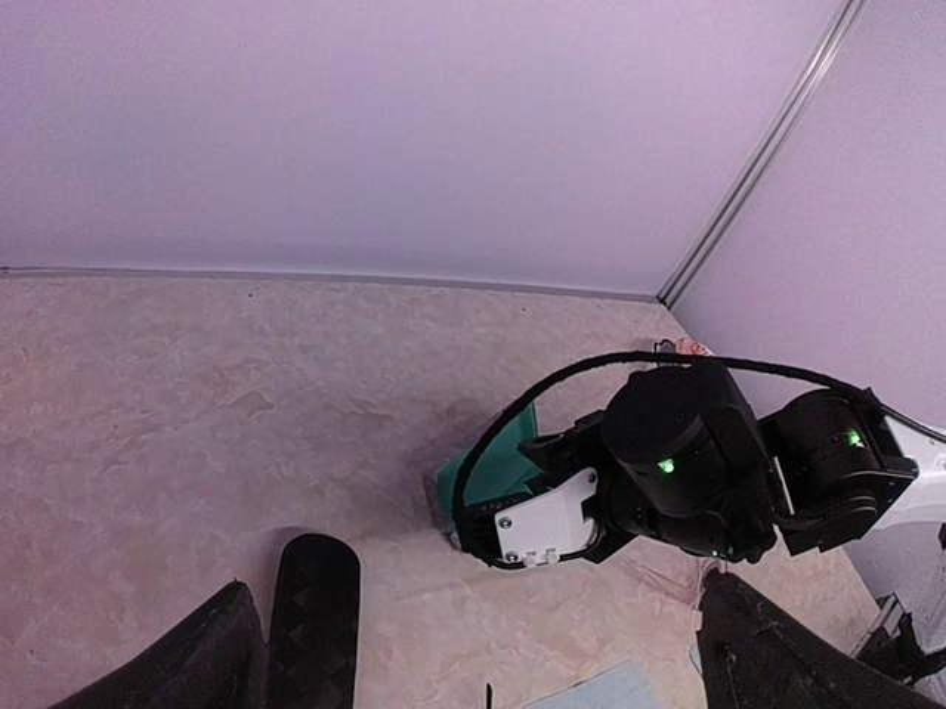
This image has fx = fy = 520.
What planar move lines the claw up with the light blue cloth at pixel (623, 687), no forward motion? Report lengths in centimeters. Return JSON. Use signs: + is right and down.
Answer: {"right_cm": 13.2, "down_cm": 34.9}
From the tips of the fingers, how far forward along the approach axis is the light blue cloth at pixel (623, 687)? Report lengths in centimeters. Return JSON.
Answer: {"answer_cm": 15.5}
